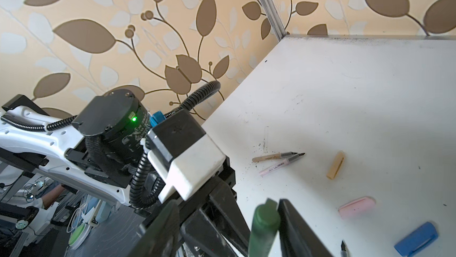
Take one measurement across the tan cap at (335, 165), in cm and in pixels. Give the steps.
Real size ~ 6.1 cm
Endpoints: (329, 178), (342, 151)
Size in the image = sqrt((342 - 329)**2 + (178 - 151)**2) = 30 px
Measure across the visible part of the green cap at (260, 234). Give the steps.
Real size ~ 1.1 cm
Endpoints: (250, 233), (274, 237)
Size in the image = sqrt((274 - 250)**2 + (237 - 233)**2) = 24 px
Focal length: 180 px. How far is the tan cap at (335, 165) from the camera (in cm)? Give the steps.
Distance = focal length * real size / size in the image = 180 * 6.1 / 30 = 36.6 cm
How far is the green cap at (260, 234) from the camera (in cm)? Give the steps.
Distance = focal length * real size / size in the image = 180 * 1.1 / 24 = 8.3 cm
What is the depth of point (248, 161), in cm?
50.4
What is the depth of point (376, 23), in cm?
51.7
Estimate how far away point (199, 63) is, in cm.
75.9
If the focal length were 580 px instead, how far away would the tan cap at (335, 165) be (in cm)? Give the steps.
Distance = focal length * real size / size in the image = 580 * 6.1 / 30 = 117.9 cm
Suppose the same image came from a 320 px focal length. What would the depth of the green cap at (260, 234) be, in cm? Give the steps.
Distance = focal length * real size / size in the image = 320 * 1.1 / 24 = 14.7 cm
